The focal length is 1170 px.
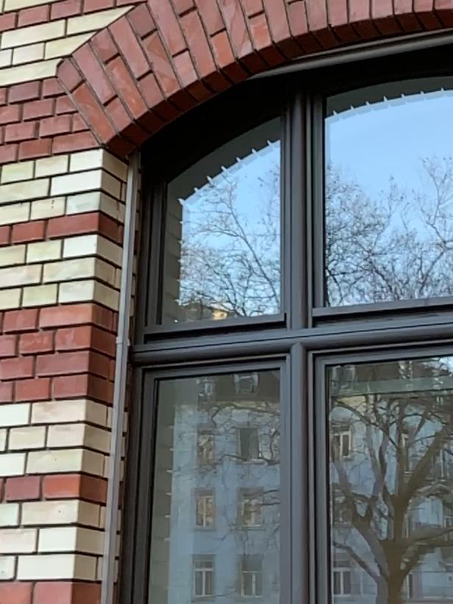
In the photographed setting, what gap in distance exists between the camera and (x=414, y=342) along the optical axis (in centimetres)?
333

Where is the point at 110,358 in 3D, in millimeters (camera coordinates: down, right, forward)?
(165, -342, 3536)

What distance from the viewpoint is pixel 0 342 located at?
3612mm

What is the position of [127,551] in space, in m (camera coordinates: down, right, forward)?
(0.71, -0.28, 3.50)

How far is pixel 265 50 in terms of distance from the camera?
3471 millimetres

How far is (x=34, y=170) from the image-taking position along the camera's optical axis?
372 centimetres

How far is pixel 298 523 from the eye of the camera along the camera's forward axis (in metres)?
3.29

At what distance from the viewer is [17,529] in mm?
3404

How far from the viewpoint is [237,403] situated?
4799 millimetres

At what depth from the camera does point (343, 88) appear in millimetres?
3664

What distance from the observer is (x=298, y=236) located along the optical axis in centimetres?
357
